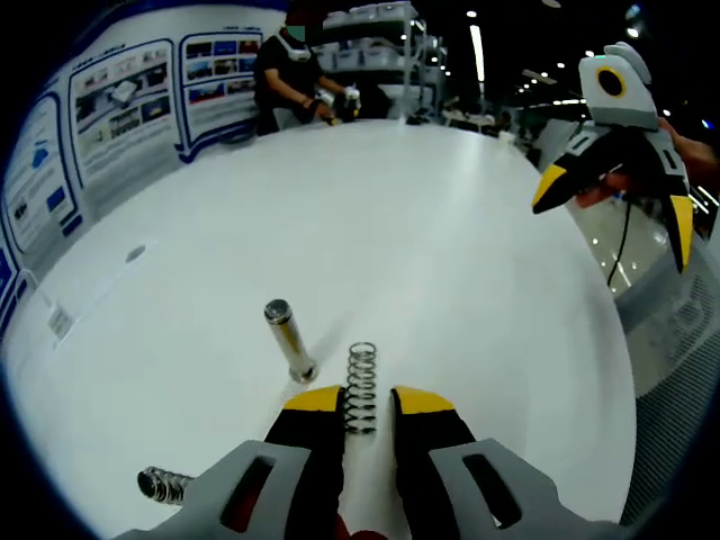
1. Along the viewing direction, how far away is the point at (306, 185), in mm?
345 millimeters
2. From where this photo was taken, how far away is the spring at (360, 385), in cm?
12.2 centimeters
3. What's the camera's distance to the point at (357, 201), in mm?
295 millimeters
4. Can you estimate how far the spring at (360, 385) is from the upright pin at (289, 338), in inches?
2.0 inches
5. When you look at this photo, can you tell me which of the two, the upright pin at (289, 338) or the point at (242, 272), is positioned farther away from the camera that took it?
the point at (242, 272)
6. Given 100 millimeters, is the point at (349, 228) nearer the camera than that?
no
